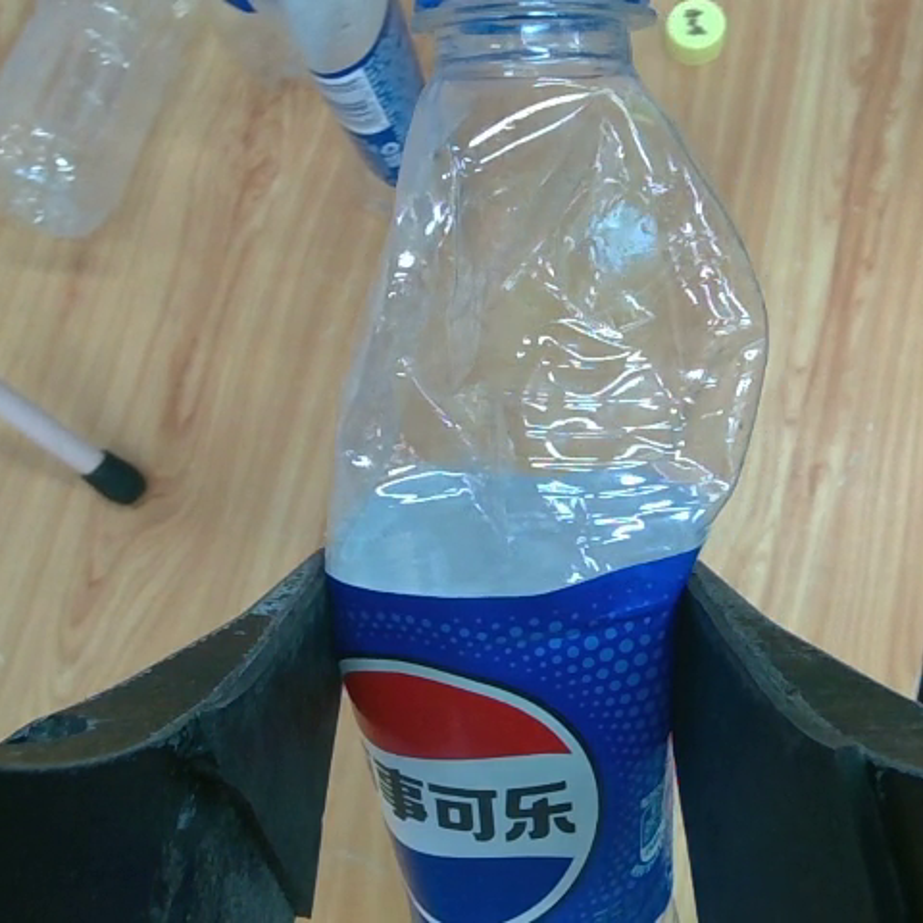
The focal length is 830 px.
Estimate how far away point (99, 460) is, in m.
0.380
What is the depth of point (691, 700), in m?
0.121
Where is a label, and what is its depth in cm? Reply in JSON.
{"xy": [506, 691], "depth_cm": 11.8}
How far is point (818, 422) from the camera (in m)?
0.373
